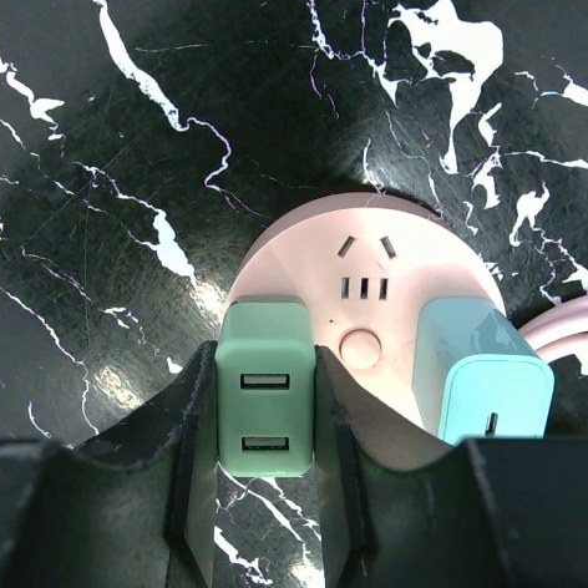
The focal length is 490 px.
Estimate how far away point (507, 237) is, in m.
0.182
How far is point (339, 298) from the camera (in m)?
0.166
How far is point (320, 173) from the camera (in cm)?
18.0
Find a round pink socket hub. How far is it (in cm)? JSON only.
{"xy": [364, 258], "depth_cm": 16.1}
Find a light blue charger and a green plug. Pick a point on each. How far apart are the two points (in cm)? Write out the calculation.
Light blue charger: pixel (481, 381), depth ≈ 12.5 cm
Green plug: pixel (264, 358), depth ≈ 12.2 cm
Difference across the image ≈ 5.6 cm
Depth difference = 12.5 − 12.2 = 0.3 cm
Total distance = √(difference across the image² + depth difference²) = √(5.6² + 0.3²) = 5.6 cm
